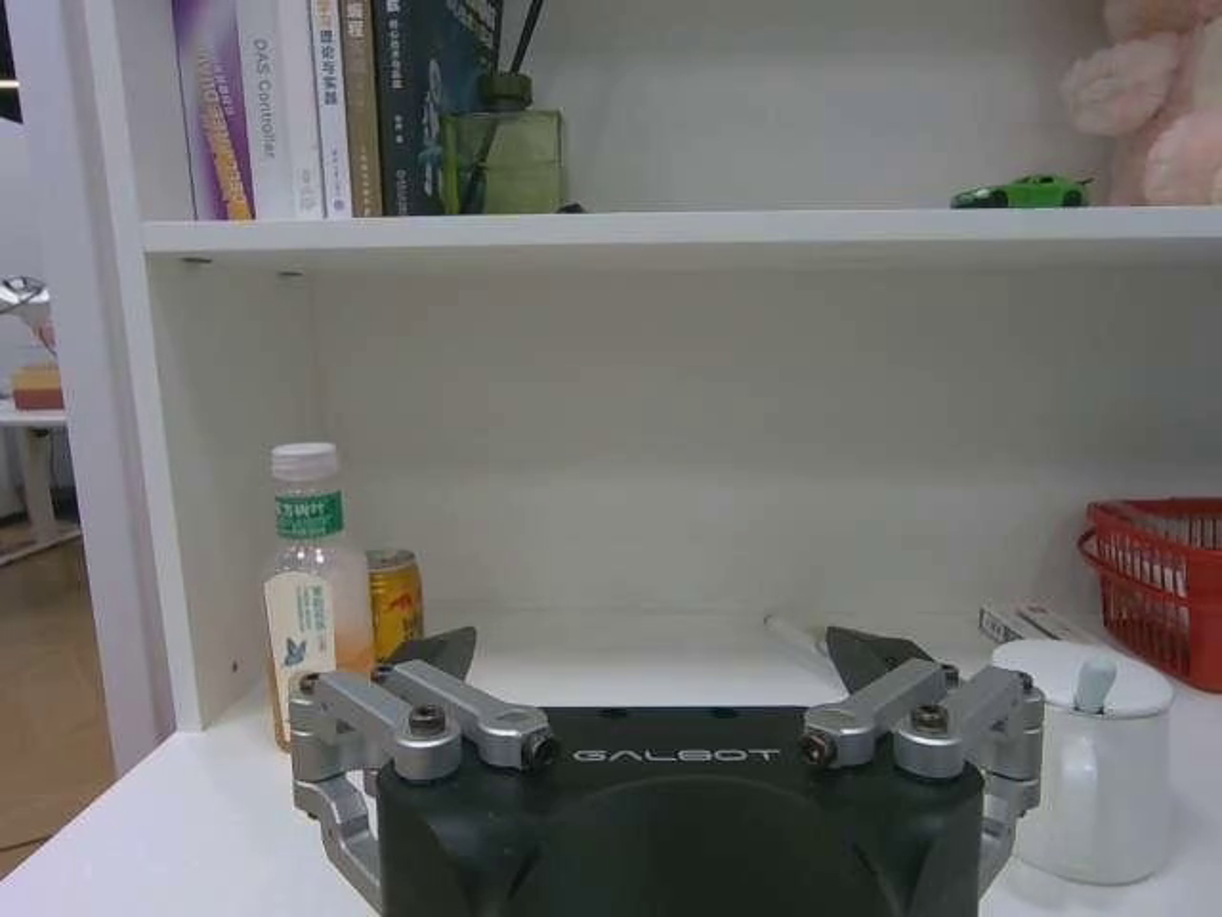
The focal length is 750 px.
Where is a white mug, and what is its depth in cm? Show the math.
Location: (1096, 830)
Edges: (1083, 646), (1083, 881)
Span in pixels = 881 - 646 = 235 px
Real span ~ 11.9 cm
Distance from the camera = focal length * real span / span in pixels = 750 * 11.9 / 235 = 38.0 cm
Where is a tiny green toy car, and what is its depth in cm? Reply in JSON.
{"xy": [1033, 190], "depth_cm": 45.9}
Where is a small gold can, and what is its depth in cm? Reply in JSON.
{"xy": [396, 593], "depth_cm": 60.5}
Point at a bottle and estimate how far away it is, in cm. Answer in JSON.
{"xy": [316, 583], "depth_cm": 47.5}
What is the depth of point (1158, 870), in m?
0.381
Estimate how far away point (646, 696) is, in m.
0.580
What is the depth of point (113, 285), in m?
0.719
